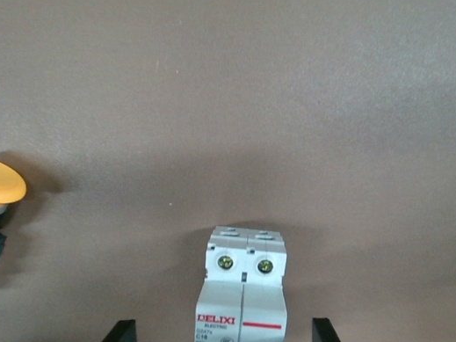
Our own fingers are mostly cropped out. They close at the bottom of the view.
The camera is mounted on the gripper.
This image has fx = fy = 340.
gripper aim correction toward the breaker: right 0.3 in; up 0.6 in
depth to the breaker: 5.2 in
